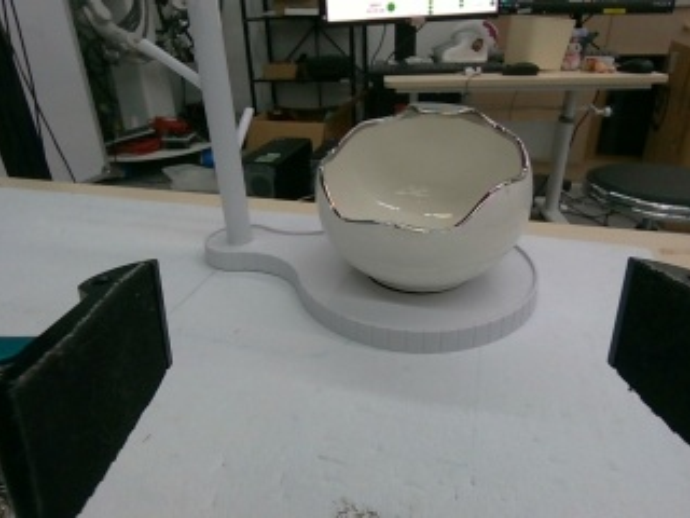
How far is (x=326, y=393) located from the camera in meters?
0.24

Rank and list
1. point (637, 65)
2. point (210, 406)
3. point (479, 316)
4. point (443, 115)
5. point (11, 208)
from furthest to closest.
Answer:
point (637, 65) → point (11, 208) → point (443, 115) → point (479, 316) → point (210, 406)

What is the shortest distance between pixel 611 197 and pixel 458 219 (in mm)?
849

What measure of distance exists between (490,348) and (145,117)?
3.15 m

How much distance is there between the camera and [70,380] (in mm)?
60

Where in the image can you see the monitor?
[410, 7]

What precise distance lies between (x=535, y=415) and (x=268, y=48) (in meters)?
3.23

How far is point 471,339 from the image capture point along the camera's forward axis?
0.888ft

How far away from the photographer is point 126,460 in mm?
209

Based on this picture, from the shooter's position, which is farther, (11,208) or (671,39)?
(671,39)

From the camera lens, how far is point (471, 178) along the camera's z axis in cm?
32.9

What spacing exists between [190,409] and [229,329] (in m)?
0.07

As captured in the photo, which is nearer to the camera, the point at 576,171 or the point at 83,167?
the point at 576,171

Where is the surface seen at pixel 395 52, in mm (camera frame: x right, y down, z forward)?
(187, -763, 1732)

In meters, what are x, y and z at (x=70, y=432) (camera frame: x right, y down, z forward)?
(-0.036, 0.022, 0.060)

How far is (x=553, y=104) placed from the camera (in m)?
2.13

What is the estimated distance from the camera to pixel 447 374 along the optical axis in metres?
0.25

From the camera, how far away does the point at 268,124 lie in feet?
8.69
